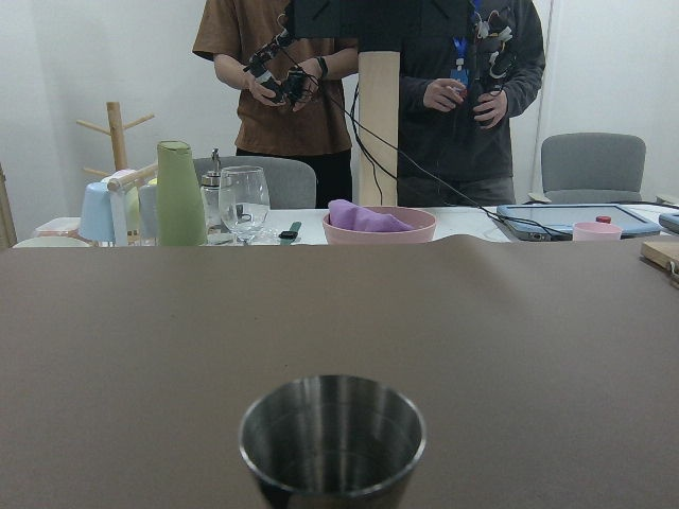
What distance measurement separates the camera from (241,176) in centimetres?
71.9

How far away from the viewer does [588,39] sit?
2.396 meters

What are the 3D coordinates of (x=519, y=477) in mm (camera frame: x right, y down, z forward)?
(97, 119, 266)

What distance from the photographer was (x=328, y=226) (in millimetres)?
799

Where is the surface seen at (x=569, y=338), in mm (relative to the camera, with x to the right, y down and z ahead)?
(192, 68, 414)

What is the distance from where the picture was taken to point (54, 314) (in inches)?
18.34

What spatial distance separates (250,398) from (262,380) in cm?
2.3

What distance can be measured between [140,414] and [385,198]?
998 millimetres

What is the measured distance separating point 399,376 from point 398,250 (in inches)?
12.00

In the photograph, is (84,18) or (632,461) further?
(84,18)

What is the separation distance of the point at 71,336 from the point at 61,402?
0.104 metres

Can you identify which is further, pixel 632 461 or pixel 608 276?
pixel 608 276

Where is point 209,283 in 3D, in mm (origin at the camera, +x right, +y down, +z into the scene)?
(-143, 29, 541)

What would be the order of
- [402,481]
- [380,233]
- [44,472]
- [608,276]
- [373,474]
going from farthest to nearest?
[380,233], [608,276], [44,472], [373,474], [402,481]

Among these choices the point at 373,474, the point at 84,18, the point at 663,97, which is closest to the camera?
the point at 373,474

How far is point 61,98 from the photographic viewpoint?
2.363 metres

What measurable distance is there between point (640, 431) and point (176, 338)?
347 millimetres

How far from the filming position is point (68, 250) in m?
0.659

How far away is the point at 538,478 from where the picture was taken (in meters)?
0.265

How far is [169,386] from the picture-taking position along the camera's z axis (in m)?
0.351

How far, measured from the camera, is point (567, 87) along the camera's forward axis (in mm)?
2463

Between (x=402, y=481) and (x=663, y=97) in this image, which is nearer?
(x=402, y=481)

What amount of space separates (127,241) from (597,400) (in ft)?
2.276
